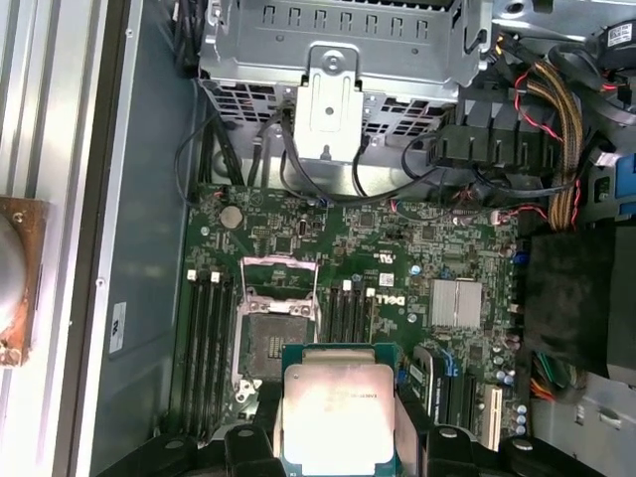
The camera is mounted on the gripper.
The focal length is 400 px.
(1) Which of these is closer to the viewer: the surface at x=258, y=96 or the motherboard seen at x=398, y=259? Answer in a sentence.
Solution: Pretty sure it's the surface at x=258, y=96.
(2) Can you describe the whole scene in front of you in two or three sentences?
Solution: I'm looking down into an open metal computer case with a green Dell circuit board inside. My gripper is holding a square processor at the bottom of the view, near an open socket with a raised metal frame. Dark and multicoloured cables run along the top and right, and part of a copper-coloured object shows at the left edge.
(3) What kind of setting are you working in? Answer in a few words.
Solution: Inside an open computer case.
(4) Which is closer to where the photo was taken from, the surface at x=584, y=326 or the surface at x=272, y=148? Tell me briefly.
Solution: Looks like the surface at x=584, y=326.
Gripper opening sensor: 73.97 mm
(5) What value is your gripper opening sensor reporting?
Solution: My gripper opening sensor reads 73.97 mm.
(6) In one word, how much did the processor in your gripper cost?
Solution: Unknown
